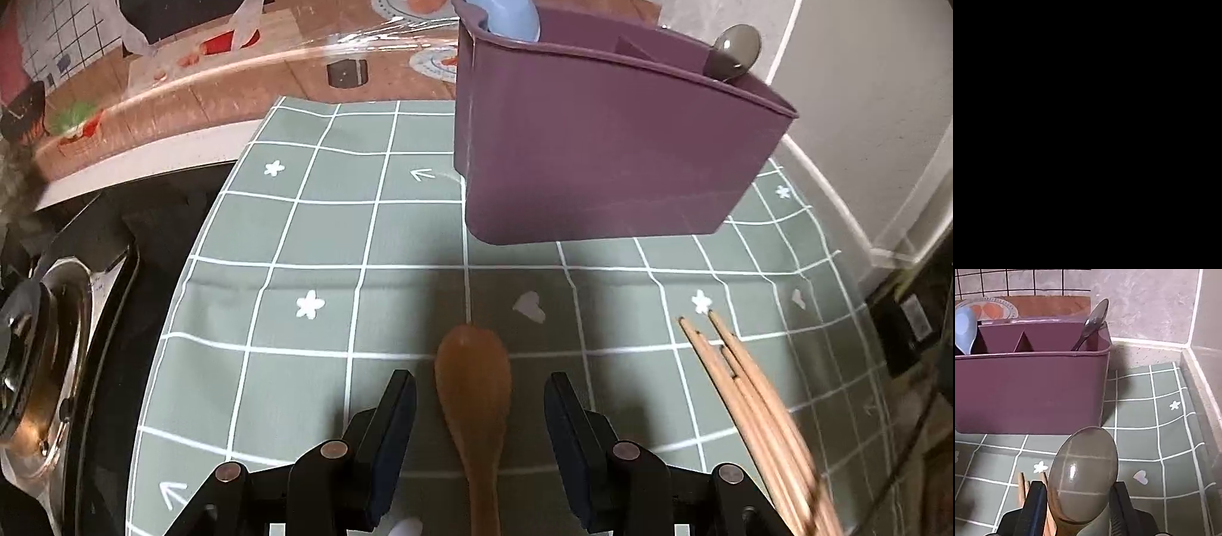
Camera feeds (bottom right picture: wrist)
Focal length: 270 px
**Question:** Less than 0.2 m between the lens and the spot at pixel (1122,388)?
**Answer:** nope

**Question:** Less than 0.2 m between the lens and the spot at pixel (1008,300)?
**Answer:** nope

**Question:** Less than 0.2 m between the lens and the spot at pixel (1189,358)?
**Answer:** nope

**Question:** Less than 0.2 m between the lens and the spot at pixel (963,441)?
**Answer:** nope

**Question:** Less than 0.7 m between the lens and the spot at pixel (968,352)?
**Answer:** yep

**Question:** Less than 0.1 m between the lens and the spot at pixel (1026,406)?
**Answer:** nope

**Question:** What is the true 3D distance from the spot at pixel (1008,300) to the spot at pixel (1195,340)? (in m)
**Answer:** 0.277

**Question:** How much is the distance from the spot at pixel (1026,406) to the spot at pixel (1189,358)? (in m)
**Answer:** 0.230

